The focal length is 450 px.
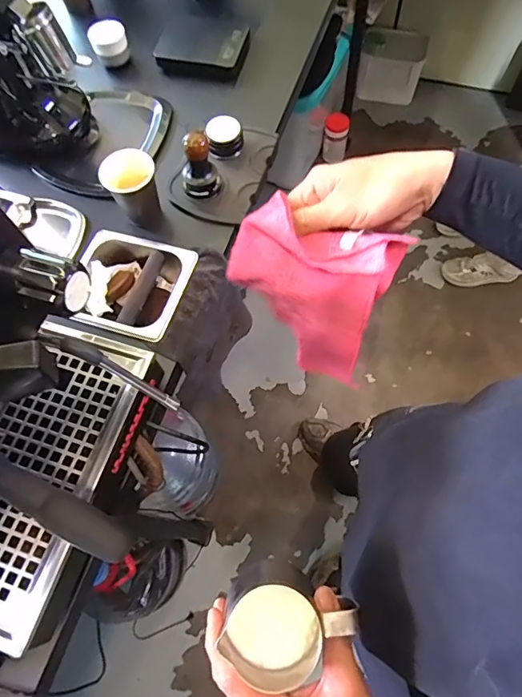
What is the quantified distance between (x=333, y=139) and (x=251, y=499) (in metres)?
1.443

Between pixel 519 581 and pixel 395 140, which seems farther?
pixel 395 140

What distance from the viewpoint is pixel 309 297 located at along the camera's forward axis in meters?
0.407

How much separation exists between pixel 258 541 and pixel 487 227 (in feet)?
4.133

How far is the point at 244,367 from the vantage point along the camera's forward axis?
1590mm

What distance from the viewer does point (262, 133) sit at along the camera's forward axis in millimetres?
798

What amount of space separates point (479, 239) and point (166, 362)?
1.380ft

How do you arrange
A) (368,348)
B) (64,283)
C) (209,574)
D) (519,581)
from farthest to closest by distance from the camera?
(368,348) → (209,574) → (64,283) → (519,581)

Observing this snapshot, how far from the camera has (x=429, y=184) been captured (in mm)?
358

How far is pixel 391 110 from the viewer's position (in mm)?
2052

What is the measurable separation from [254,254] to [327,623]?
304 mm

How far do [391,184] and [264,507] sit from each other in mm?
1204

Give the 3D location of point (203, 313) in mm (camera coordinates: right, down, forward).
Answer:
(-84, -51, 670)

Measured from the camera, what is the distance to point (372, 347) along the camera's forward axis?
1.641 meters

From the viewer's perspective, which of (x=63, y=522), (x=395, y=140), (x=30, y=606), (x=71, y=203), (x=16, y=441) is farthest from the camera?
(x=395, y=140)

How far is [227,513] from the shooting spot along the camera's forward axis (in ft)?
4.593

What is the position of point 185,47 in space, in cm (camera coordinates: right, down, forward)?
(-14.4, -57.4, 86.8)

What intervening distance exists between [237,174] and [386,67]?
156.6 centimetres

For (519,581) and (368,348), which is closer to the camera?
(519,581)

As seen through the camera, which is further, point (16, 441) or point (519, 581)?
point (16, 441)

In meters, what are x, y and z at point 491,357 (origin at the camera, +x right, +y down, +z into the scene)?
(0.812, 0.032, 1.598)

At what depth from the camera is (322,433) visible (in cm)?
145.9

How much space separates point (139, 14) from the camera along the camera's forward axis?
94.4 cm
